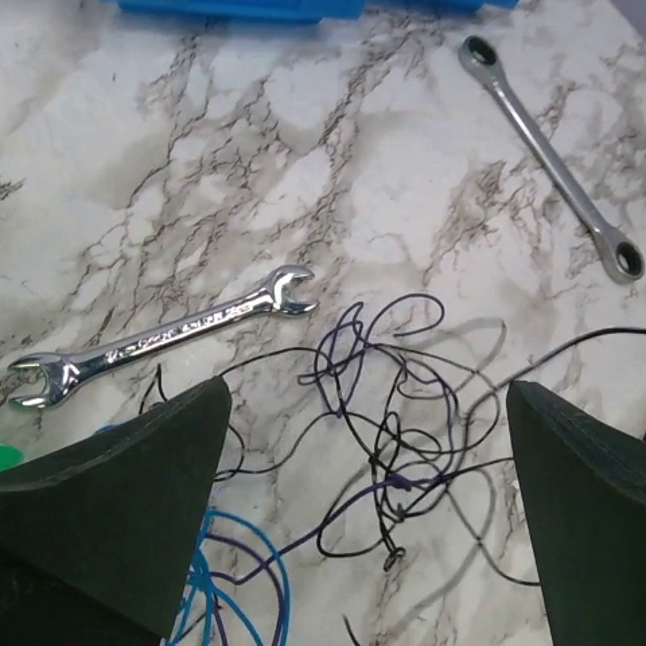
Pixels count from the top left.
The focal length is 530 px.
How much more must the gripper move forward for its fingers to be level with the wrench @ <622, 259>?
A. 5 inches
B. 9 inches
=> B.
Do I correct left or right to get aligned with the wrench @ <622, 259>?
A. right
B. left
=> A.
